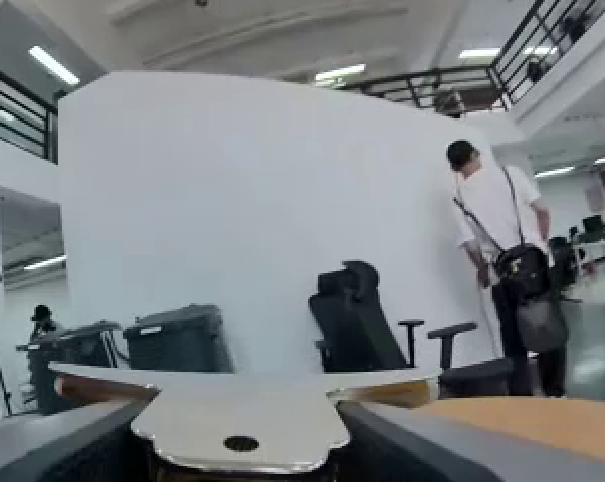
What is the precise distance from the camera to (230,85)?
2.548 meters

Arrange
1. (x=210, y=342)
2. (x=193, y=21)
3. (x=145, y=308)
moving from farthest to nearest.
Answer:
(x=193, y=21)
(x=145, y=308)
(x=210, y=342)

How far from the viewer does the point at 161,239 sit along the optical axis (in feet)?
7.686

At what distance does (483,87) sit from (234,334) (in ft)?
16.668

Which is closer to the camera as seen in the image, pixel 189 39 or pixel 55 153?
pixel 55 153

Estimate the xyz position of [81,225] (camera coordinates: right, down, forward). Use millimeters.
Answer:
(-2044, -154, 2363)

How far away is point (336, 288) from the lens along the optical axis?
2239mm

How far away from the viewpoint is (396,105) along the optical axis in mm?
2562

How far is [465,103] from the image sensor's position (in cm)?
436.3

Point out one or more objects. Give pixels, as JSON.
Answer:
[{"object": "person", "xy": [505, 239]}]

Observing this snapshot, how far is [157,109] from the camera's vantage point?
98.37 inches

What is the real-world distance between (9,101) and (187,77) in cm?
206.4

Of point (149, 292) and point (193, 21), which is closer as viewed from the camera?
point (149, 292)

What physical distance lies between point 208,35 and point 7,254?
5307mm

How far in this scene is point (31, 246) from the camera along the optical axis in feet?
11.245

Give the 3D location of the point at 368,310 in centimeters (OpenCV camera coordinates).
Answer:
(29.3, 30.0, 131.7)

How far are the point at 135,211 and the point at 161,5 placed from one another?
13.626 ft

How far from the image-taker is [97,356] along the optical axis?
5.414 feet
